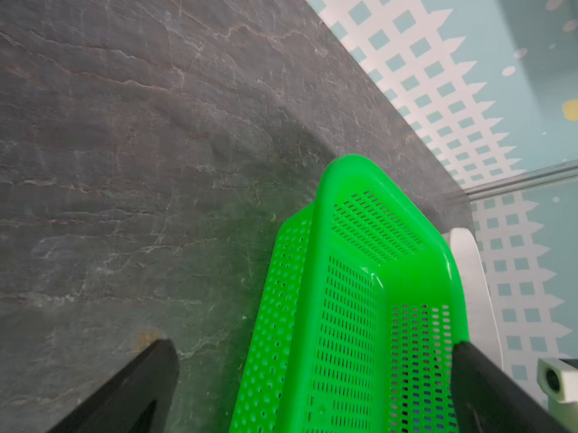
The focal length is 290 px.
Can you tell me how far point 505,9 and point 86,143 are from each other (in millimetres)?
589

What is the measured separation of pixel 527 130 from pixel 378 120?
1.361 ft

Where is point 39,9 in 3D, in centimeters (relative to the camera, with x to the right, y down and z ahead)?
(-16.2, -12.7, 19.3)

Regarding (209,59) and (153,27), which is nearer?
(153,27)

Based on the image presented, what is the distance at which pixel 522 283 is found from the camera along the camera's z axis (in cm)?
72.1

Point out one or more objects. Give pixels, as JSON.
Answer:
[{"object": "green basket", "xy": [345, 194]}]

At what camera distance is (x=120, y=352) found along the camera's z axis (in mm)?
193

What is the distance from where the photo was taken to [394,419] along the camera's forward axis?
32.9cm

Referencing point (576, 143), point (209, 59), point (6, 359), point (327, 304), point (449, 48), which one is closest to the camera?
point (6, 359)

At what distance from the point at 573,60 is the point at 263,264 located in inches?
25.63

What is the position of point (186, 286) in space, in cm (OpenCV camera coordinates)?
(-7.5, 4.7, 22.7)

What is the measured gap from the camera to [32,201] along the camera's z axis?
17.7 cm

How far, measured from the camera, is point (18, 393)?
16.3cm

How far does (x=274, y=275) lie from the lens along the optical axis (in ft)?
0.836

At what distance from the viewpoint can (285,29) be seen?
365 mm

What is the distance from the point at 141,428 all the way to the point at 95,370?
0.400 feet

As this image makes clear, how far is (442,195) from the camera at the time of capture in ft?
2.195

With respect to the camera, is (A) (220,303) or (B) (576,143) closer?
(A) (220,303)
